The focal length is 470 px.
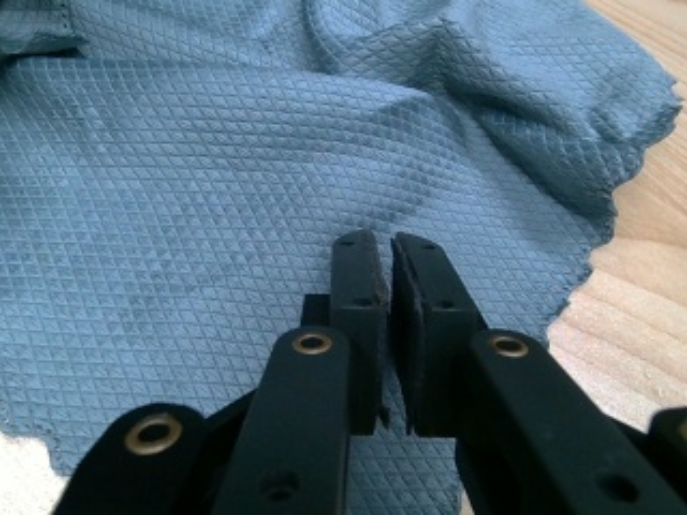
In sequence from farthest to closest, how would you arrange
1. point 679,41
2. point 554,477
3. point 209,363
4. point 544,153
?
point 679,41 → point 544,153 → point 209,363 → point 554,477

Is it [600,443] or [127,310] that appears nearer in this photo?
[600,443]

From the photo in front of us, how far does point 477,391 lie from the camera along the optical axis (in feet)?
0.209

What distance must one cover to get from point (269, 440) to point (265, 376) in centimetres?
1.1

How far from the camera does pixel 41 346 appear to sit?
89 mm

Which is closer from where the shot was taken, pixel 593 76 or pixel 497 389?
pixel 497 389

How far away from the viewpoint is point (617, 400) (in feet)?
0.364

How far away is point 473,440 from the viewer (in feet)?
0.218

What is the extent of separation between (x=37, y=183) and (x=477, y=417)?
3.94 inches

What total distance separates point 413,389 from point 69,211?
0.263 ft

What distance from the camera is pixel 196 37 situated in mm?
127

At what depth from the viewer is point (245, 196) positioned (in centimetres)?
10.4

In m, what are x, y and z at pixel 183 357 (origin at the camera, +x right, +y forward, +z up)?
(-0.031, 0.091, -0.019)

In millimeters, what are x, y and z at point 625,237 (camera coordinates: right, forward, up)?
(79, 130, 6)

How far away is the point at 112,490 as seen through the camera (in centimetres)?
4.8

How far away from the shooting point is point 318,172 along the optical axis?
0.350 ft

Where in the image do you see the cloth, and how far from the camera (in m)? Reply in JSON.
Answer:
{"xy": [157, 215], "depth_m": 0.101}

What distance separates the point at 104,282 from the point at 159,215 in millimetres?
18
